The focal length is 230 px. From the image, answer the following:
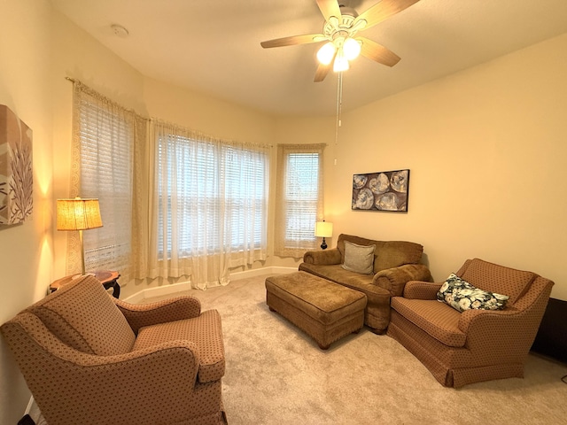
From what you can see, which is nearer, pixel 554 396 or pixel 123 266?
pixel 554 396

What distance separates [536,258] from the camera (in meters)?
2.11

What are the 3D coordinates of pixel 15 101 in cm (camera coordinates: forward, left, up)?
(127, 147, 61)

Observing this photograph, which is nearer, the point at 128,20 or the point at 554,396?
the point at 554,396

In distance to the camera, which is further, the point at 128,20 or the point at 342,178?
the point at 342,178

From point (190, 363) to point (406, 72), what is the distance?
10.9 feet

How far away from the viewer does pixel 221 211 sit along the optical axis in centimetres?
357

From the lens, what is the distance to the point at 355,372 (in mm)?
1846

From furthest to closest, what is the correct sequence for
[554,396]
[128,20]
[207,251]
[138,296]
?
[207,251] > [138,296] > [128,20] > [554,396]

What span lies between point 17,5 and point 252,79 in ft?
6.41

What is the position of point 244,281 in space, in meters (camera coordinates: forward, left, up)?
(3.84, 0.64, -1.14)

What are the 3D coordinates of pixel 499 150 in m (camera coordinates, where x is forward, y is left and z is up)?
(2.33, -2.18, 0.63)

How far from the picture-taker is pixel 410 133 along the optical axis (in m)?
3.04

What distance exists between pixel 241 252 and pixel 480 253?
3149mm

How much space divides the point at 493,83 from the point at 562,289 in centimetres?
204

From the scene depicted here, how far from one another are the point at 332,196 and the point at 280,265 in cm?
158

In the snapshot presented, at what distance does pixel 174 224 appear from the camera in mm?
3148

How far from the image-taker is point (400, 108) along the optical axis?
10.3 ft

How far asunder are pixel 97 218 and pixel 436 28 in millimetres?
3215

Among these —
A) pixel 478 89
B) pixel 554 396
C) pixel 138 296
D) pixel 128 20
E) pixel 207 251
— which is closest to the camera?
pixel 554 396

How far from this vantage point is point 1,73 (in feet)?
3.64

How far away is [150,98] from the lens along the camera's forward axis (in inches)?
115

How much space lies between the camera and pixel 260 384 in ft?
5.59
